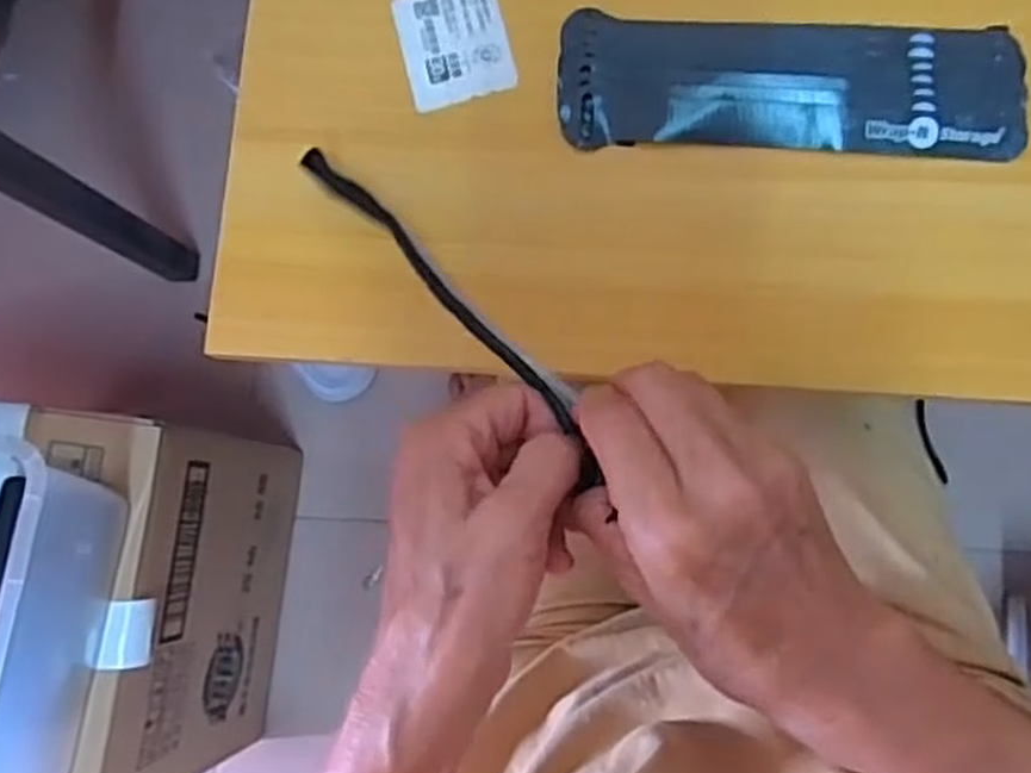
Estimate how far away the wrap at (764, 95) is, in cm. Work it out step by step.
Opposite edges: (556, 78), (1028, 93)
True size ~ 20.9 cm
Size in the image = sqrt((1028 - 556)**2 + (93 - 78)**2) = 472 px
Focal length ~ 930 px
Distance = focal length * true size / size in the image = 930 * 20.9 / 472 = 41.2 cm
